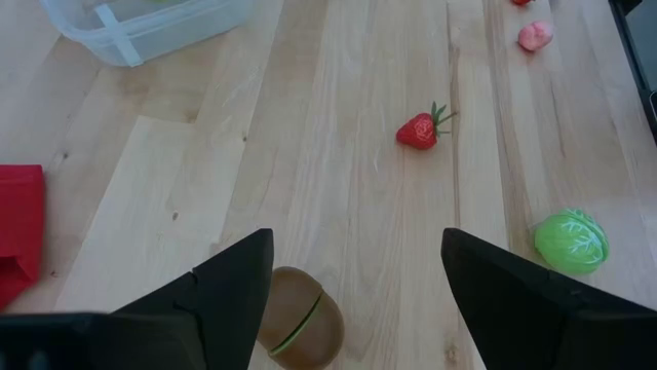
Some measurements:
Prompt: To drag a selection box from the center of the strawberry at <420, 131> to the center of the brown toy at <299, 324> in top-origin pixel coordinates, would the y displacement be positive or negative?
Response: positive

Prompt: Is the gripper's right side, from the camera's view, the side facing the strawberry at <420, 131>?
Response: yes

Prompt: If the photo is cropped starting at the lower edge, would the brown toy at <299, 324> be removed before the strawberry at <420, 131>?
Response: yes

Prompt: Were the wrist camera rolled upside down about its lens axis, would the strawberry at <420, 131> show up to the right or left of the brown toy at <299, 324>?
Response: left

